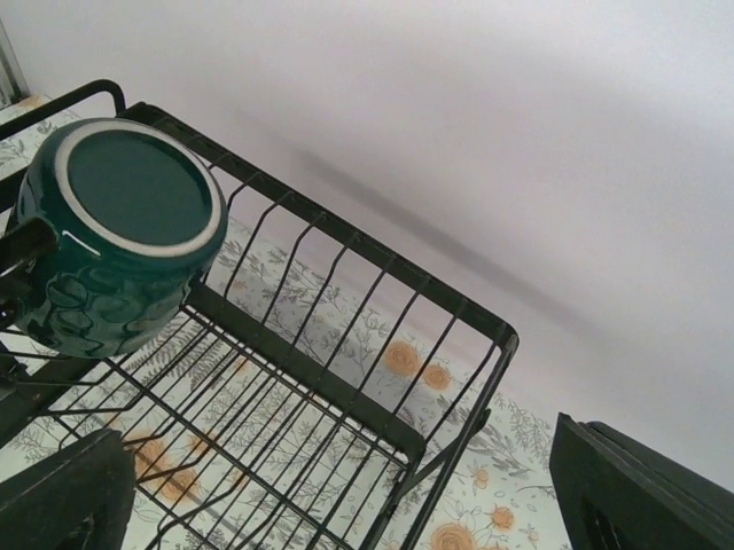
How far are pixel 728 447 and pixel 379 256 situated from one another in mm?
340

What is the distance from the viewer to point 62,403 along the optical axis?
1.374 feet

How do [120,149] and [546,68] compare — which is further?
[546,68]

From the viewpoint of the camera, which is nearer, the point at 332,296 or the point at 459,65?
the point at 459,65

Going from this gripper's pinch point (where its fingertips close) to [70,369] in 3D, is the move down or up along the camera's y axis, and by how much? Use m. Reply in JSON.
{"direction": "down", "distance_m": 0.044}

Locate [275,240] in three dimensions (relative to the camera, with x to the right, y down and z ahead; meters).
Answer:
(-0.106, -0.040, 0.567)

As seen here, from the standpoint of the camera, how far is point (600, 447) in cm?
8.1

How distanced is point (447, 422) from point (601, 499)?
42.4 cm

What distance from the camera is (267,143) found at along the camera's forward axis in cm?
47.1

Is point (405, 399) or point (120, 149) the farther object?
point (405, 399)

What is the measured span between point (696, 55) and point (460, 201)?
0.172 m

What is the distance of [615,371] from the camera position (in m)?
0.411

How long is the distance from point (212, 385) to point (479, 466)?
0.265 metres

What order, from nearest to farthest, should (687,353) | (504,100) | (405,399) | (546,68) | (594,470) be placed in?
(594,470), (546,68), (504,100), (687,353), (405,399)

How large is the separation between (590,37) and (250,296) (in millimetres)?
386

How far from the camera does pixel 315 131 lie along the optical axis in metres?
0.427

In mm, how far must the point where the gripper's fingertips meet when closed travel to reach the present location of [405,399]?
396

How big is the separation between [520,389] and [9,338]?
493mm

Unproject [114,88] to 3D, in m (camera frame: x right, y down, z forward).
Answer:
(-0.145, -0.107, 0.275)

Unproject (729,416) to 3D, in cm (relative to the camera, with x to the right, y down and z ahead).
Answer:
(27.2, 10.6, 37.9)

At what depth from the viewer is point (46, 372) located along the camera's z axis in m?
0.369

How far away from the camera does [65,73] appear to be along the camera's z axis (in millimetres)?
588

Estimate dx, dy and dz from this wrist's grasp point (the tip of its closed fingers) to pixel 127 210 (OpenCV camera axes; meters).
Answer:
(-0.103, -0.063, 0.116)

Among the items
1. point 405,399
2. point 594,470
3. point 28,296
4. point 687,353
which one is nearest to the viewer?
point 594,470

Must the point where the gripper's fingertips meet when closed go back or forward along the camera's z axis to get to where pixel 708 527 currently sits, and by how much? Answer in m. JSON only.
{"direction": "back", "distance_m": 0.035}

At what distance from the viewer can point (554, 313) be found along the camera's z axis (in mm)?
407

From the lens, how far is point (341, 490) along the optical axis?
42.7cm
